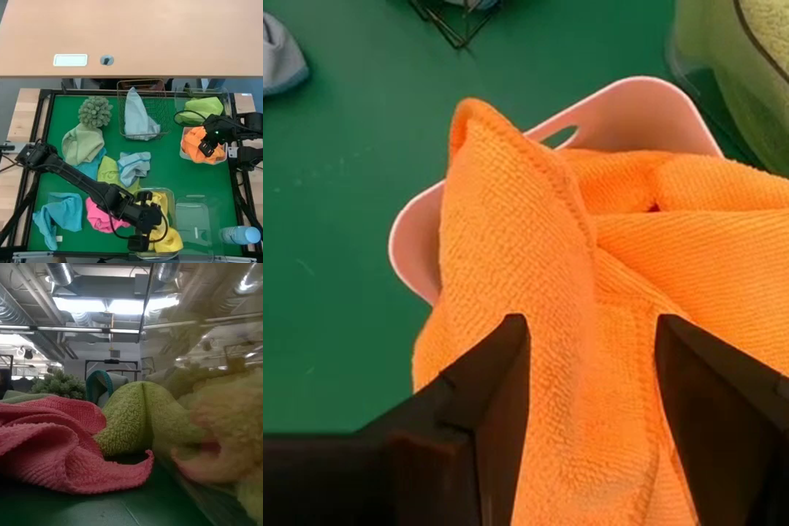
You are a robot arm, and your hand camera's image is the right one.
**The gripper should point straight at the white tray seen at (630,119). How far must it move in each in-plane direction in inches? Answer in JSON. Count right and down as positive.**
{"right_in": 1.0, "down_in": -1.6}

**What's the depth to the bunched orange towel seen at (723,250) in inches? Answer in JSON.**
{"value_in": 6.6}

**left or right for the bunched orange towel seen at (723,250)
Answer in JSON.**
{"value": "right"}

**Would a 9 inches advance of the TCP along its approach vector fall short of the white tray seen at (630,119)? Answer in JSON.**
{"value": false}

